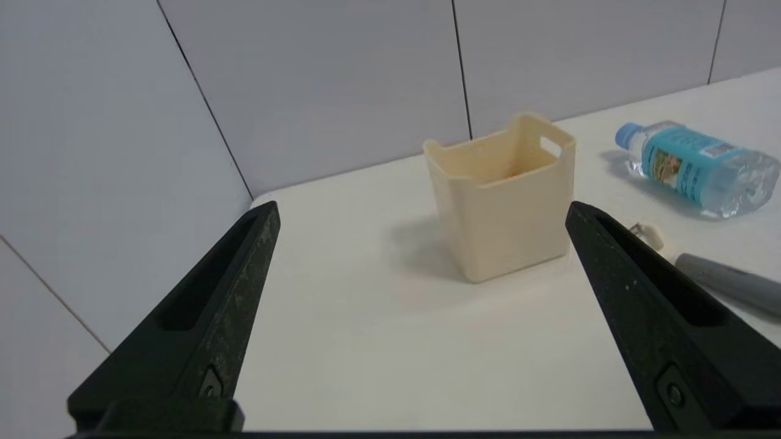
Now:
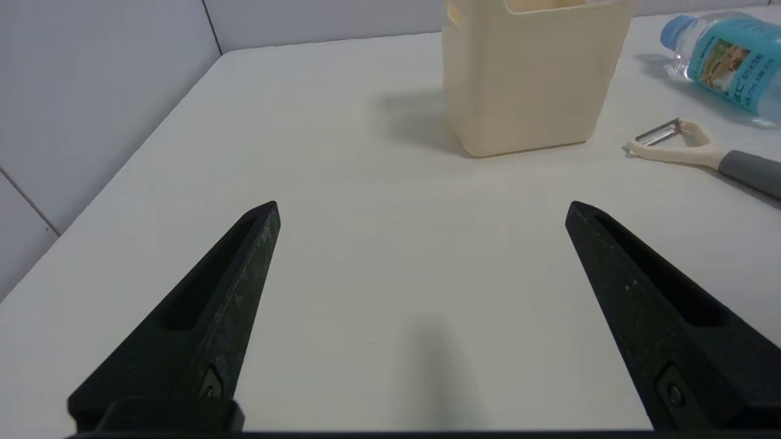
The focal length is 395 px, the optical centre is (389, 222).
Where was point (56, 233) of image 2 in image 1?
hidden
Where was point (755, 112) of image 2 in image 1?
[701, 205]
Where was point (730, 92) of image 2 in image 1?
[678, 190]
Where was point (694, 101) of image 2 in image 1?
[651, 198]
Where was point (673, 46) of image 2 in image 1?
[627, 148]
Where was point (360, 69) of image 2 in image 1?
[370, 199]
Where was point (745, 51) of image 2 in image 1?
[679, 160]
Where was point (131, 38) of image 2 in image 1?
[186, 214]
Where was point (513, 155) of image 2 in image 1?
[505, 275]
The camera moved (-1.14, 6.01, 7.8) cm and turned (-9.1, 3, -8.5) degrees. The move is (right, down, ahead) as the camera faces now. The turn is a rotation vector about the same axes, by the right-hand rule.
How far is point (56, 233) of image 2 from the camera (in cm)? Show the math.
Match in image 1: hidden, so can't triangulate
Depth by eye: about 29.2 cm
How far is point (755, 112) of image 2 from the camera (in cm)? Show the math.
Match in image 1: (701, 205)
Lens distortion: small
Corrected for the turn = (701, 205) rotated by (9.1, -3, 8.5) degrees = (675, 187)
Parallax in x = 675 - 755 = -80 px
Pixels from centre = 675 - 389 = 286 px
Depth = (focal length * move right - pixels from centre * move ahead) / parallax = (395 * (-1.14) - 286 * 7.8) / (-80) = (-450.3 - 2230.8) / (-80) = -2681.1 / (-80) = 33.5 cm
